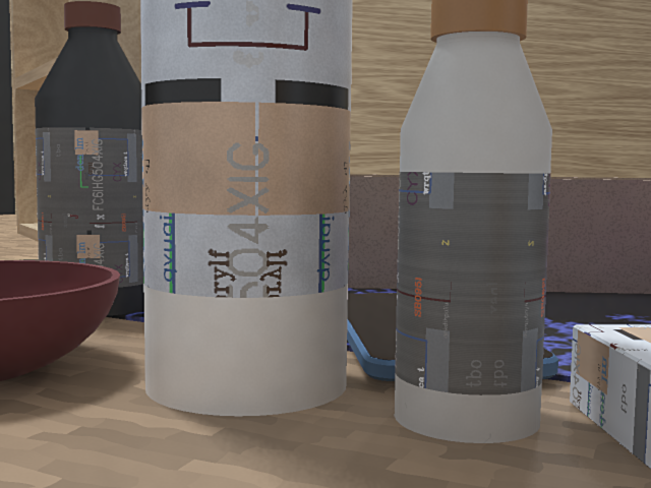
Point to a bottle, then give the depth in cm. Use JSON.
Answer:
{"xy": [92, 154], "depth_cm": 40.0}

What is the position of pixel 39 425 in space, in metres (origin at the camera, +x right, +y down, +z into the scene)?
(-0.091, 0.058, 0.244)

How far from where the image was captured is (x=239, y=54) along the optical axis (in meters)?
0.244

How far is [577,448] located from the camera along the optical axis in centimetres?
22.9

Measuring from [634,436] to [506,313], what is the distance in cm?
5.1

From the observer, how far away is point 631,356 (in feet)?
0.743

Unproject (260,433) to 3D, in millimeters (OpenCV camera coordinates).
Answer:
(-20, 59, 239)

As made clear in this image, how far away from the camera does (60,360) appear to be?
326 millimetres

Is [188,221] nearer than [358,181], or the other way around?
[188,221]

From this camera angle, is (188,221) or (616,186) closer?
(188,221)

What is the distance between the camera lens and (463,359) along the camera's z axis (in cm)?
23.1

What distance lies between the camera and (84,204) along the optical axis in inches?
15.82

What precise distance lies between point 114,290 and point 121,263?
107 mm

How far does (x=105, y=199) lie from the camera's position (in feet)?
1.327

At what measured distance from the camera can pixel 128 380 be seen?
296mm

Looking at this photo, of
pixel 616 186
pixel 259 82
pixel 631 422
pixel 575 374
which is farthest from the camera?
pixel 616 186

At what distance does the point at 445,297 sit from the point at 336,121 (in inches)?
2.92

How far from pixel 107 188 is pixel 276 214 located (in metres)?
0.183
